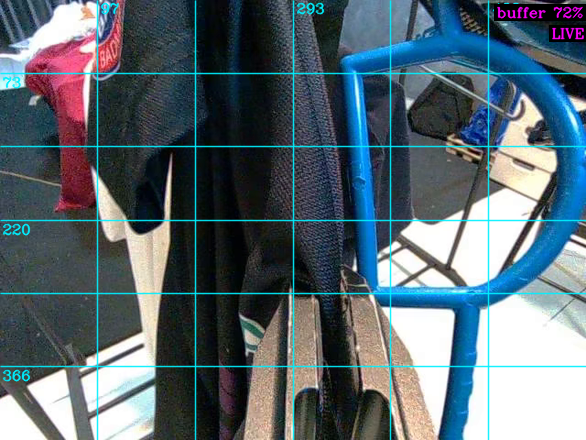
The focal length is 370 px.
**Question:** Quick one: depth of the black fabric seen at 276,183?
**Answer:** Depth: 0.090 m.

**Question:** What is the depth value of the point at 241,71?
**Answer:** That's 0.125 m.

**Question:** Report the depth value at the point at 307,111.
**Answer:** It's about 0.089 m away.

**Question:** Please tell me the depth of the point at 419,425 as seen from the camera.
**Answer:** 0.062 m.

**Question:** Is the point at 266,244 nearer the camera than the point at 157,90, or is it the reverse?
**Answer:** The point at 266,244 is nearer.

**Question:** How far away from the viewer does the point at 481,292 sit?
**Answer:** The camera is 0.102 m from the point at 481,292.

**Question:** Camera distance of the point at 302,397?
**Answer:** Estimated at 0.064 m.

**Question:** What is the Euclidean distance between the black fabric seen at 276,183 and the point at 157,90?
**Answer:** roughly 0.061 m

